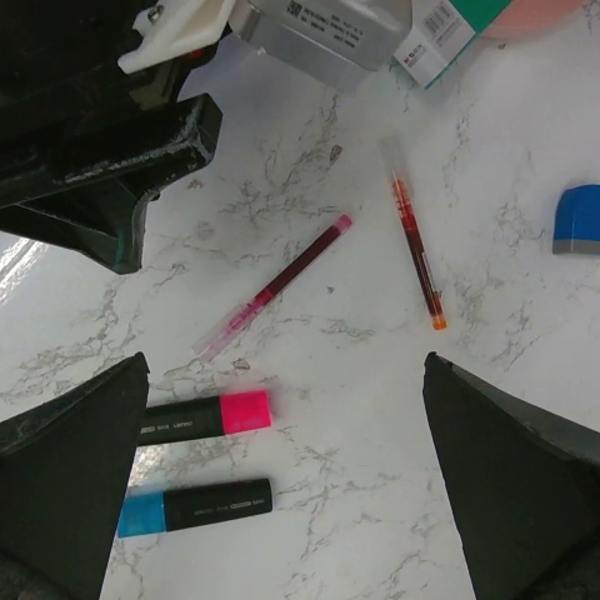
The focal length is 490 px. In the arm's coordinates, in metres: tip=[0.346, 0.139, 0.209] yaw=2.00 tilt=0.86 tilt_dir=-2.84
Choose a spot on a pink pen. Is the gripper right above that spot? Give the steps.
Pink pen: at (221, 336)
Where the gripper would land: (242, 327)
Error right in the picture ≈ -0.015 m
Error up in the picture ≈ -0.006 m
Picture right, in the arm's axes = (cos(yaw), sin(yaw)) = (cos(2.00), sin(2.00)) = (-0.416, 0.909)
Picture up, in the arm's axes = (-sin(yaw), cos(yaw)) = (-0.909, -0.416)
Move = error right × picture right + error up × picture up = -0.015 × (-0.416, 0.909) + (-0.006) × (-0.909, -0.416) = (0.012, -0.011) m
New position = tip + move = (0.346, 0.139) + (0.012, -0.011) = (0.358, 0.128) m
Length of the move = √(0.012² + (-0.011)²) = 0.016 m
Lined up (within 0.02 m)? 0.016 < 0.02, so yes
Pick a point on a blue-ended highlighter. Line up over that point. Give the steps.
Blue-ended highlighter: at (194, 506)
Where the gripper would land: (242, 327)
Error right in the picture ≈ -0.034 m
Error up in the picture ≈ -0.120 m
Picture right, in the arm's axes = (cos(yaw), sin(yaw)) = (cos(2.00), sin(2.00)) = (-0.416, 0.909)
Picture up, in the arm's axes = (-sin(yaw), cos(yaw)) = (-0.909, -0.416)
Move = error right × picture right + error up × picture up = -0.034 × (-0.416, 0.909) + (-0.120) × (-0.909, -0.416) = (0.123, 0.019) m
New position = tip + move = (0.346, 0.139) + (0.123, 0.019) = (0.469, 0.158) m
Length of the move = √(0.123² + 0.019²) = 0.124 m
Lined up before moving (within 0.02 m)? 0.124 ≥ 0.02, so no
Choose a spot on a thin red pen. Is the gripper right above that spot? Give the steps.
Thin red pen: at (390, 146)
Where the gripper would land: (242, 327)
Error right in the picture ≈ 0.105 m
Error up in the picture ≈ 0.129 m
Picture right, in the arm's axes = (cos(yaw), sin(yaw)) = (cos(2.00), sin(2.00)) = (-0.416, 0.909)
Picture up, in the arm's axes = (-sin(yaw), cos(yaw)) = (-0.909, -0.416)
Move = error right × picture right + error up × picture up = 0.105 × (-0.416, 0.909) + 0.129 × (-0.909, -0.416) = (-0.161, 0.042) m
New position = tip + move = (0.346, 0.139) + (-0.161, 0.042) = (0.185, 0.181) m
Length of the move = √((-0.161)² + 0.042²) = 0.166 m
Lined up (within 0.02 m)? 0.166 ≥ 0.02, so no
